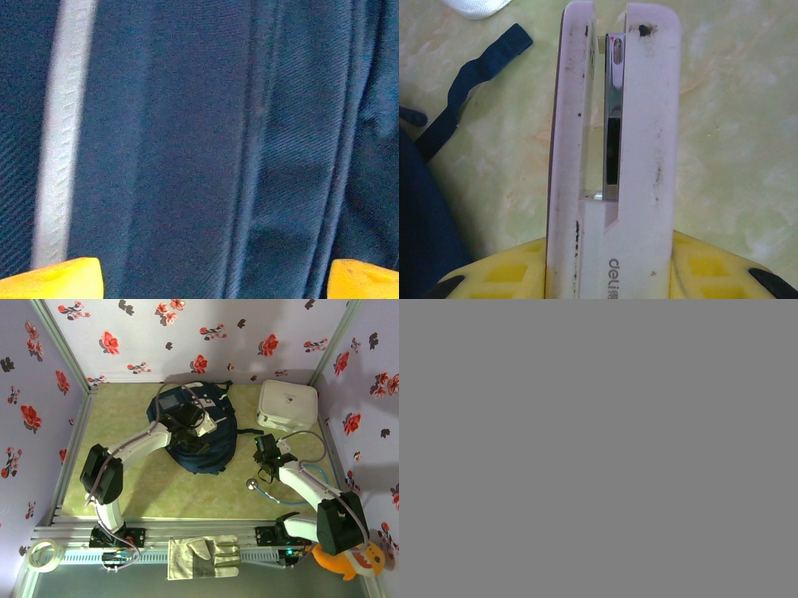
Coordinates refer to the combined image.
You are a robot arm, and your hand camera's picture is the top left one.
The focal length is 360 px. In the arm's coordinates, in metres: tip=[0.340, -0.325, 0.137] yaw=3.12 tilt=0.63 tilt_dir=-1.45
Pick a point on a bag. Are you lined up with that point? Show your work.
Bag: pixel (192, 107)
Going straight down, the gripper lands at: (218, 246)
Gap right in the picture ≈ -0.008 m
Gap up in the picture ≈ 0.042 m
Picture right, in the arm's axes = (cos(yaw), sin(yaw)) = (cos(3.12), sin(3.12)) = (-1.000, 0.022)
Picture up, in the arm's axes = (-sin(yaw), cos(yaw)) = (-0.022, -1.000)
Move = gap right · picture right + gap up · picture up = -0.008 · (-1.000, 0.022) + 0.042 · (-0.022, -1.000) = (0.007, -0.042) m
Target = tip + move = (0.340, -0.325) + (0.007, -0.042) = (0.347, -0.367) m
Length of the move = √(0.007² + (-0.042)²) = 0.043 m
Lined up (within 0.02 m)? 0.043 ≥ 0.02, so no
